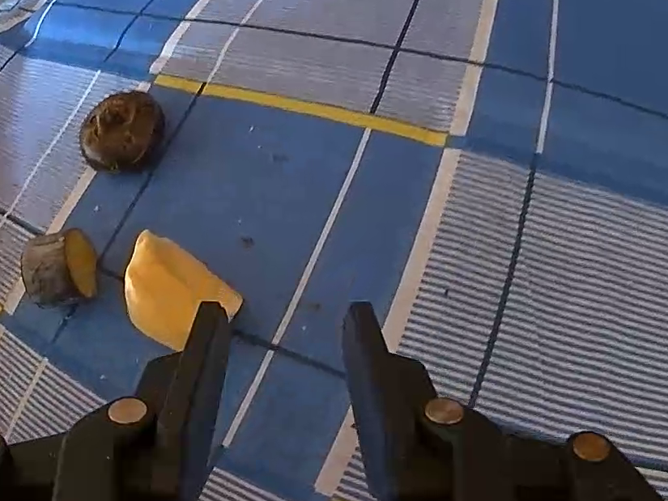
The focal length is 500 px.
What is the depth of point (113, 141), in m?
0.231
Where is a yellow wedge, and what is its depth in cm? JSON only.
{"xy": [174, 290], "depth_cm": 18.0}
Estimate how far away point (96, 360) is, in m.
0.197
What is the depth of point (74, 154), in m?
0.263
